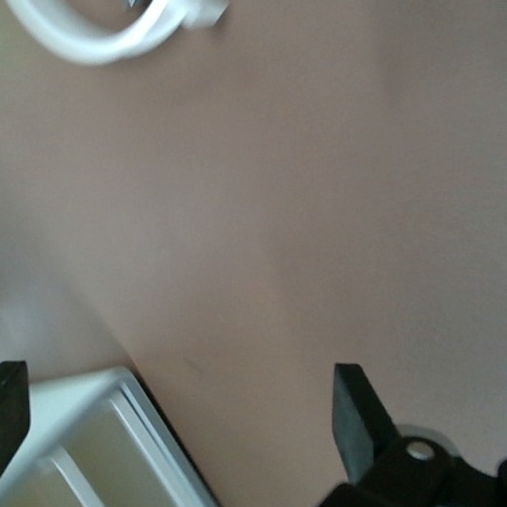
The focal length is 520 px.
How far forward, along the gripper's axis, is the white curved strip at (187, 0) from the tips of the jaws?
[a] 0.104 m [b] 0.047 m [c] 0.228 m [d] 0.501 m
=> [a]
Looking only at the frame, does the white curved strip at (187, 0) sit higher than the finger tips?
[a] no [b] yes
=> [b]
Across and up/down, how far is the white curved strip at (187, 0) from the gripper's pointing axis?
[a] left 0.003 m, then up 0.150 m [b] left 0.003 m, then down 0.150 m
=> [a]
